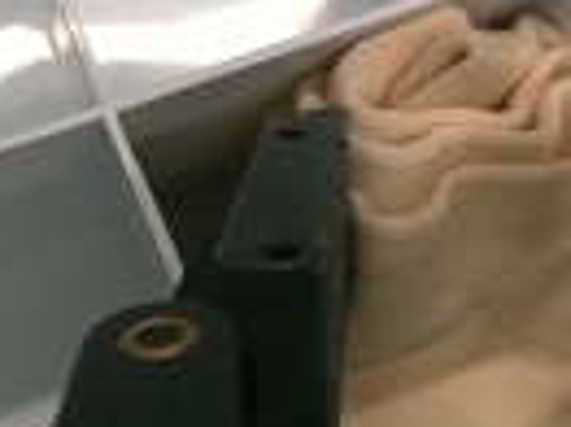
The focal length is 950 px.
Please estimate how far pixel (237, 76) lies from the rolled beige cloth at (459, 267). Measure in cm. Don't use digits. Three centimetres.
depth from camera for the rolled beige cloth at (459, 267)
Measure in cm. Don't use digits. Ten centimetres.
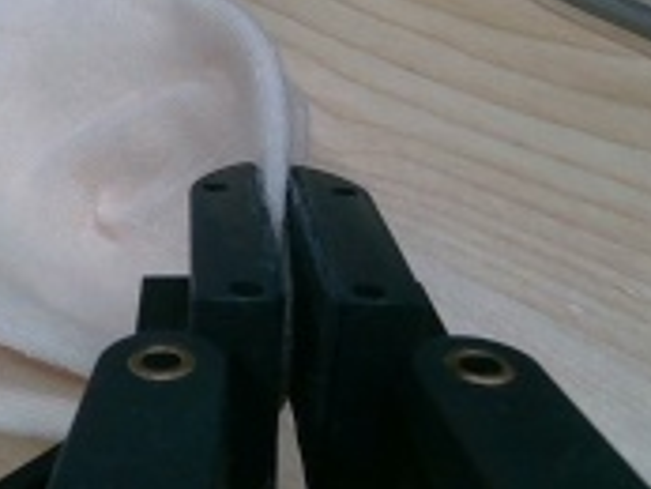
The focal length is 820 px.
Please estimate how far pixel (619, 167) lies from pixel (325, 299). Measure in cm. Don't use digits. Eleven centimetres.
depth from camera for pixel (547, 28)
Measure in cm. Don't use digits. Nineteen centimetres.
